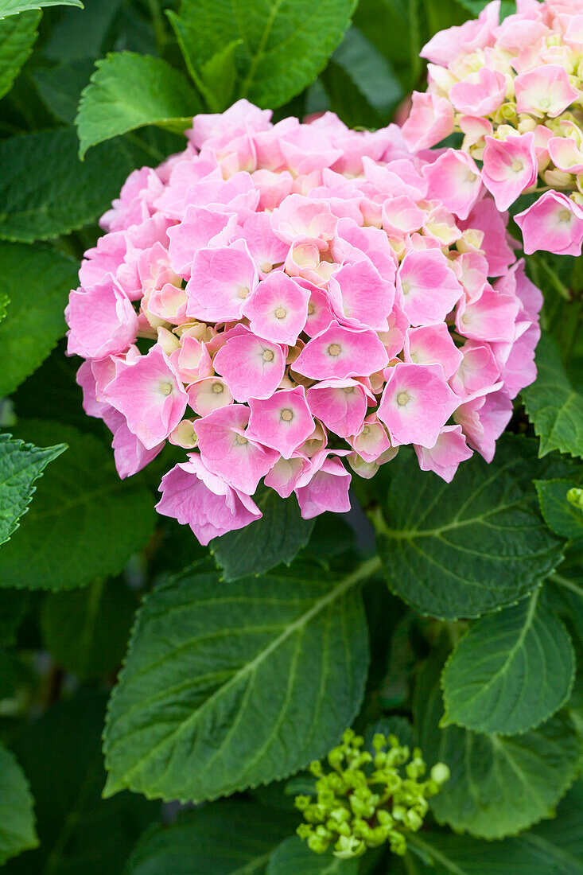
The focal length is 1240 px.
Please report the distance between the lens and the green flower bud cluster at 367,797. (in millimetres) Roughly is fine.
about 418 mm

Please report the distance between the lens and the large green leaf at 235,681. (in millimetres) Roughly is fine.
about 443 mm

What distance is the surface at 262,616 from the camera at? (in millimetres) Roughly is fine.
about 457 mm

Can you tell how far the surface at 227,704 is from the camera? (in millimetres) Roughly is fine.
about 438 mm

